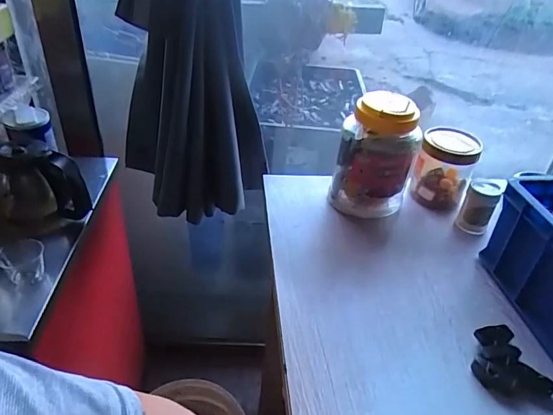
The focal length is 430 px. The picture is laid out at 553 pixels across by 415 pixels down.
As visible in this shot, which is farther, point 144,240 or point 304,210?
point 144,240

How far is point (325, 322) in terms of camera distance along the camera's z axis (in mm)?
493

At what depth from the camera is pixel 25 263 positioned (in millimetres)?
567

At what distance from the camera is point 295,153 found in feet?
4.17

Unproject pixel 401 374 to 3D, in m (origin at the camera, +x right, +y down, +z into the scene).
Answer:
(0.130, 0.174, 0.449)

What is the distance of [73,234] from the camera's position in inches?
26.26

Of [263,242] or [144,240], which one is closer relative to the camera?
[263,242]

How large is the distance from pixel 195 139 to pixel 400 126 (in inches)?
12.29

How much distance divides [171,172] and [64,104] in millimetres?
253

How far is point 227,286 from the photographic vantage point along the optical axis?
1.45m

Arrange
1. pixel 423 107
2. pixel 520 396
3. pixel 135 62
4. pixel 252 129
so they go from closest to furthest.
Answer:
pixel 520 396, pixel 252 129, pixel 135 62, pixel 423 107

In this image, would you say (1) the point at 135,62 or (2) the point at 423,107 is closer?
(1) the point at 135,62

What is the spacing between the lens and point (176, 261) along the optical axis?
142.7 centimetres

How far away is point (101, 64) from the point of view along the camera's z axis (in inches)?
37.16

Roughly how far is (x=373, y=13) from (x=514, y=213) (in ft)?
2.24

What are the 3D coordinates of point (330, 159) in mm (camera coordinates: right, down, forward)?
(156, -139, 1257)

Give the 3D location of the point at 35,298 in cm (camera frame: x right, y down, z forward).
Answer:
(-32.6, 12.3, 58.9)

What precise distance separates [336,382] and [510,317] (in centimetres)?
24.4

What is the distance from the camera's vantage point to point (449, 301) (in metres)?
0.54

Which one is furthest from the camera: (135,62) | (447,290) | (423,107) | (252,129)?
(423,107)

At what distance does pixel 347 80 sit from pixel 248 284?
931mm

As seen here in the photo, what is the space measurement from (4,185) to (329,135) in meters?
0.81

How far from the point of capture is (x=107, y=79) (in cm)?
94.4
